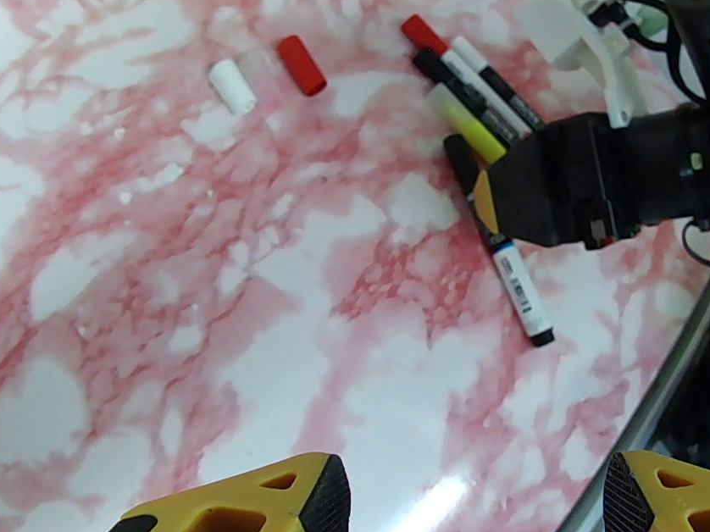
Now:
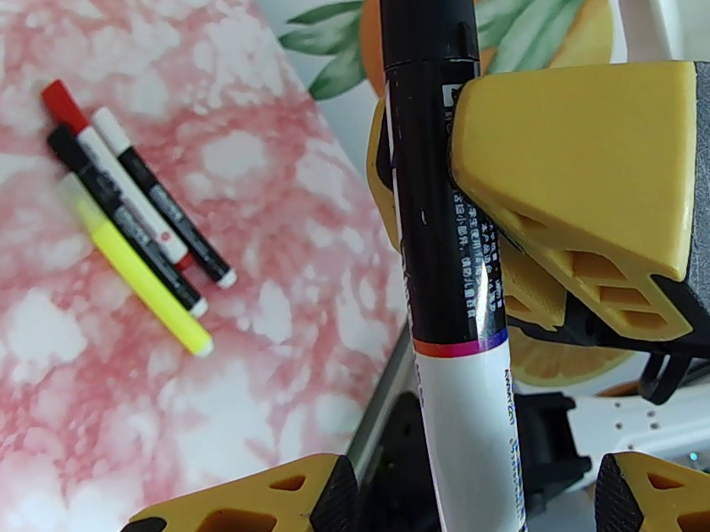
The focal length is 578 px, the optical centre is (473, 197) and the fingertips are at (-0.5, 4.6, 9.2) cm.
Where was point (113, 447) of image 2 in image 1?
[478, 302]
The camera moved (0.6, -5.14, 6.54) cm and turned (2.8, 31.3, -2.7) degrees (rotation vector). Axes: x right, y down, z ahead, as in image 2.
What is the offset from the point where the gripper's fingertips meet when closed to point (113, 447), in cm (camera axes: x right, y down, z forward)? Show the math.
Same point in image 1: (478, 302)
Lens distortion: too large to triangulate
Depth by eye ≈ 21.9 cm
Right of the camera ≈ -18.0 cm
Down from the camera ≈ 12.5 cm
Offset = (right, down, depth) − fingertips = (-18.0, 12.5, 21.9) − (-0.5, 4.6, 9.2) = (-17.5, 7.9, 12.7) cm
Is that point where the fingertips would close? no
